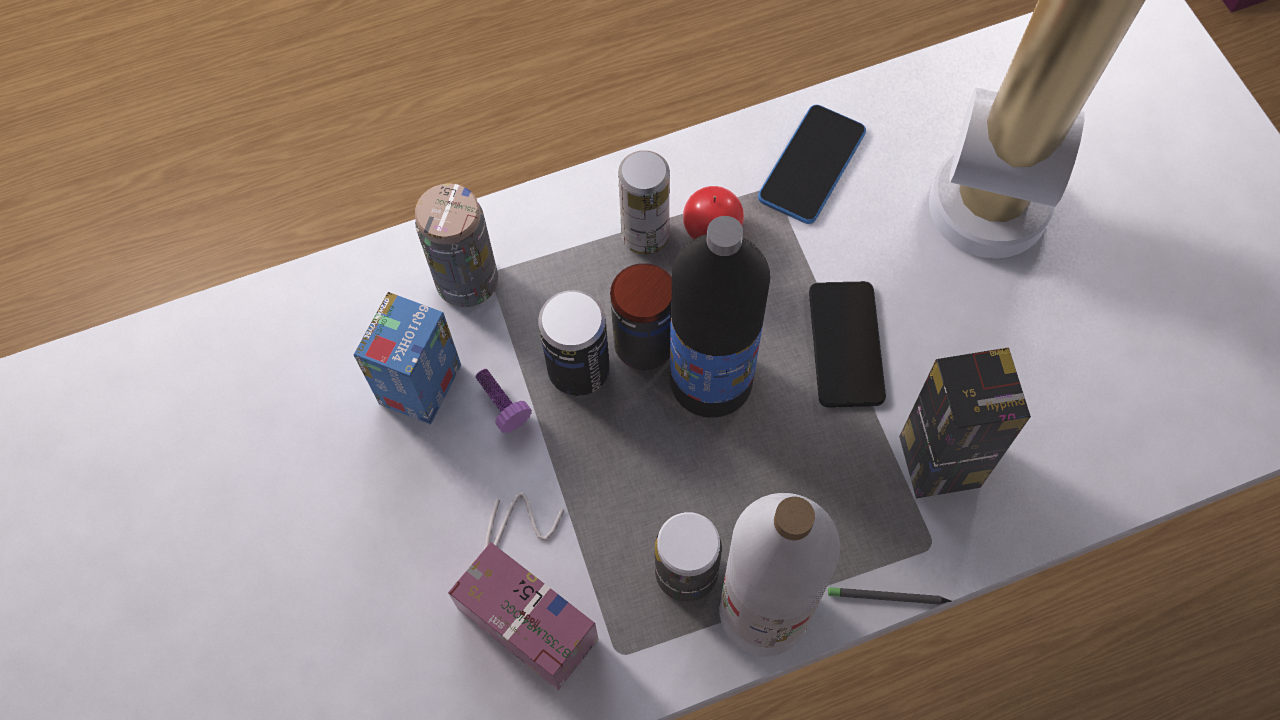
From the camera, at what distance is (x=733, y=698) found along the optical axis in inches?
77.40

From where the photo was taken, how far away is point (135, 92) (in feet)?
8.018

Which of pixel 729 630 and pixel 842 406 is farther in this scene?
pixel 842 406

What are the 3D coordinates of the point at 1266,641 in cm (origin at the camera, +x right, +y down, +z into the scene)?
(96.8, 43.5, 199.1)

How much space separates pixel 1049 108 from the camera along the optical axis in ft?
3.846

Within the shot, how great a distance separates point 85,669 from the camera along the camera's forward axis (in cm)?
124.5

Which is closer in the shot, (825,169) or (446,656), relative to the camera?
(446,656)

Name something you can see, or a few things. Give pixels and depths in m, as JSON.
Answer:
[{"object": "can", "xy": [642, 315], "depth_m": 1.258}, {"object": "bottle", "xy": [717, 319], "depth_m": 1.132}]

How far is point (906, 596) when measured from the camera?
4.119 feet

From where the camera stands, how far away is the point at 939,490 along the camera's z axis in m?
1.292

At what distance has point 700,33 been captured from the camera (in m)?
2.483

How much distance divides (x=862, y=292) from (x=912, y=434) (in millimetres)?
189

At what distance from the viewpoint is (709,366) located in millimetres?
1226

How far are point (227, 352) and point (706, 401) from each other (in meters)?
0.518

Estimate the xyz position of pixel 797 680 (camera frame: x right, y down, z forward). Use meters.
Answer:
(0.242, 0.491, 1.976)

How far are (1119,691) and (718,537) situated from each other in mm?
1076

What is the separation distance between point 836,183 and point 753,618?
0.553m

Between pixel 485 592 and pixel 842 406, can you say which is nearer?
pixel 485 592
